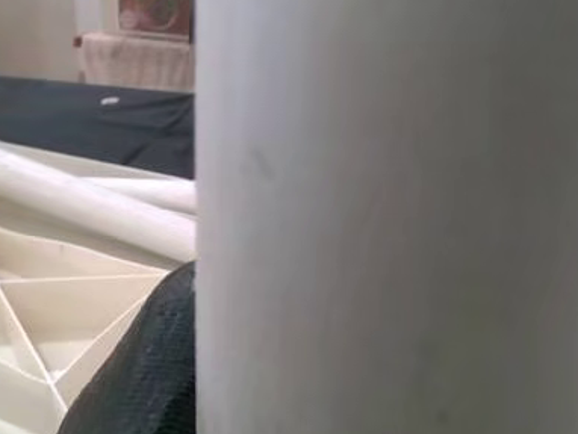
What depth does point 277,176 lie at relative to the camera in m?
0.046

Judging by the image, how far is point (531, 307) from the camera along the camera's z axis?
48 millimetres

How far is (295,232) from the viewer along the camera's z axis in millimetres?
47

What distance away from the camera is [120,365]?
64 millimetres

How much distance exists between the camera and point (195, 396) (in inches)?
2.38

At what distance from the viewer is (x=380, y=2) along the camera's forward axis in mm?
39

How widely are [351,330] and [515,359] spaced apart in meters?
0.013

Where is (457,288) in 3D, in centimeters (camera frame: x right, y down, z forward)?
(1.3, 0.5, 4.7)

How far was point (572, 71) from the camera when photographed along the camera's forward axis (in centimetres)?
4.0

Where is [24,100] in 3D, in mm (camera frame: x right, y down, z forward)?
(-333, -147, 771)

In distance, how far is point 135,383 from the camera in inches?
2.41

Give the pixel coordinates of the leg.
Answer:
[407,213]
